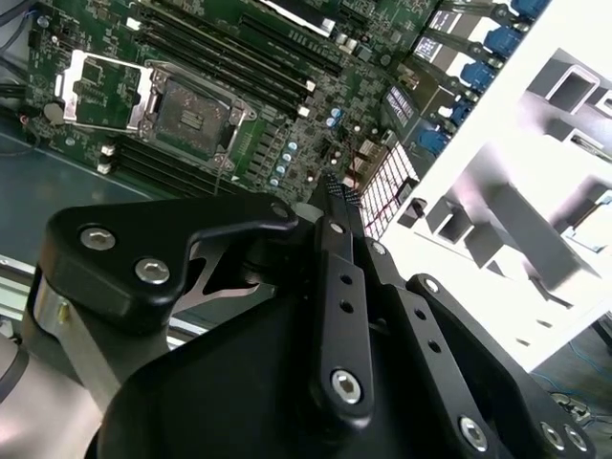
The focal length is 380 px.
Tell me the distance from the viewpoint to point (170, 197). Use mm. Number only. 395
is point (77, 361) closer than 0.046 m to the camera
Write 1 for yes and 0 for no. 0
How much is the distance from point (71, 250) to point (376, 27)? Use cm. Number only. 29.8
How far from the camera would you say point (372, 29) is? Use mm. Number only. 299
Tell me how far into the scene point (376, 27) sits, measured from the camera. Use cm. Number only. 29.8
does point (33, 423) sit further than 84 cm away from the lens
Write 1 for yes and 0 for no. 0
